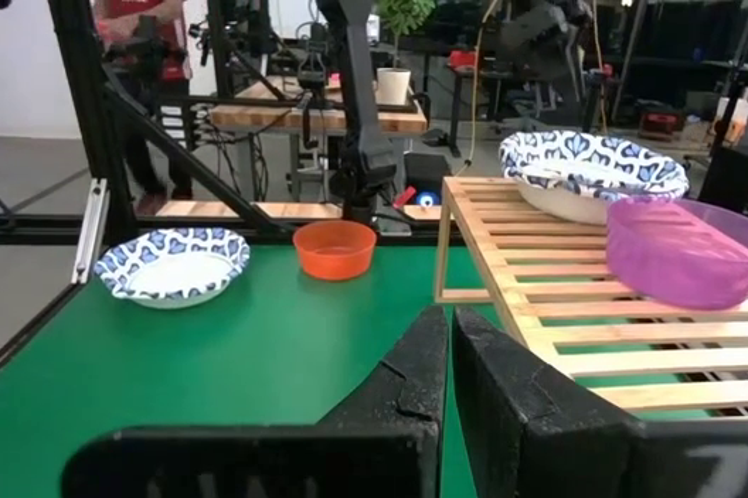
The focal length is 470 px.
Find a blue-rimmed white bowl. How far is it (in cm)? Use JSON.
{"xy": [169, 269], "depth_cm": 63.8}
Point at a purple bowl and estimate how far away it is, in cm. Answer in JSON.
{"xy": [707, 275], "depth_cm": 30.2}
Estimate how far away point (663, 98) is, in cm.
495.8
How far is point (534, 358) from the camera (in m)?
0.08
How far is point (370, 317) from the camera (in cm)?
58.3
